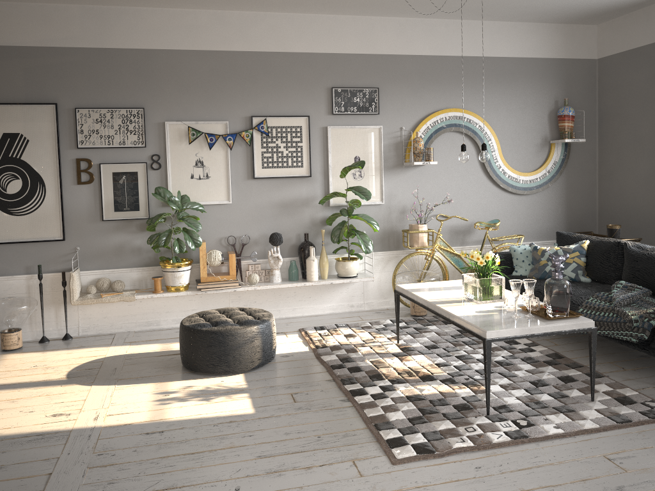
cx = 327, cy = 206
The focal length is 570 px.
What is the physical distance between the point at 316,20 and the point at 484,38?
1844 millimetres

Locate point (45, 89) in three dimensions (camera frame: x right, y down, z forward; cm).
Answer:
(-251, -104, 505)

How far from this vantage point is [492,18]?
5.97m

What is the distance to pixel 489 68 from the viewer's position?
6076 mm

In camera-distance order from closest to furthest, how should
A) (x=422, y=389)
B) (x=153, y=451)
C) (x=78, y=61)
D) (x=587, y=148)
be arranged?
(x=153, y=451) → (x=422, y=389) → (x=78, y=61) → (x=587, y=148)

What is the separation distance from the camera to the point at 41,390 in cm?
386

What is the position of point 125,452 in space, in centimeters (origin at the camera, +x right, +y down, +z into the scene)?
(-106, 128, 296)

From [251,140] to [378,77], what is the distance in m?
1.45

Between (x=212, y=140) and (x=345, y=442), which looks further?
(x=212, y=140)

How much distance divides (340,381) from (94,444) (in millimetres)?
1556

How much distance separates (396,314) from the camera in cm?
458

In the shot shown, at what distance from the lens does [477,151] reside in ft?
20.0

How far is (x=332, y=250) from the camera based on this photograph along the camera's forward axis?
5.76 metres

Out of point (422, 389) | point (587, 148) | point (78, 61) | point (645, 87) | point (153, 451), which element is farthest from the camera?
point (587, 148)

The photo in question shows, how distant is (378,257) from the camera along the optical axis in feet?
19.3

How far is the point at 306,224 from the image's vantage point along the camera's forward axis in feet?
18.6

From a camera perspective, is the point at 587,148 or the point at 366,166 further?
the point at 587,148

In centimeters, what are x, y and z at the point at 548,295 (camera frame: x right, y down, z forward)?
(134, 54, 344)

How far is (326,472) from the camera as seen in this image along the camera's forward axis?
2699 mm

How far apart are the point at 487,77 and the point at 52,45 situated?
430 centimetres

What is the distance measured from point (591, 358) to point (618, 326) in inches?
24.9

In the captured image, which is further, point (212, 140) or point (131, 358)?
point (212, 140)

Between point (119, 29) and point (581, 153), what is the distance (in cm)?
503
